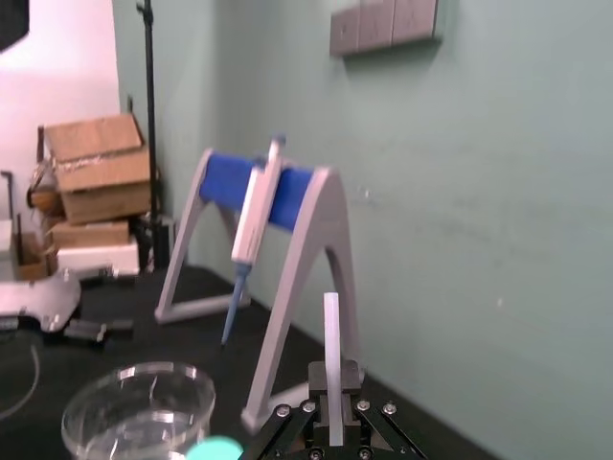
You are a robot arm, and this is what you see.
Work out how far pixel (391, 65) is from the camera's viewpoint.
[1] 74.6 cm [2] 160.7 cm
[1]
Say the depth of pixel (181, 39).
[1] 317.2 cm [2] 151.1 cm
[2]
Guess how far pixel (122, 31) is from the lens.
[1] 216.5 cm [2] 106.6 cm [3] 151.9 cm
[1]
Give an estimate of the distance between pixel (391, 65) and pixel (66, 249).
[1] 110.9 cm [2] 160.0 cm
[2]
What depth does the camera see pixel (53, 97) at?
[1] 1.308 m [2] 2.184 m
[2]
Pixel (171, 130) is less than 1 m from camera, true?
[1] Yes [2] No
[2]
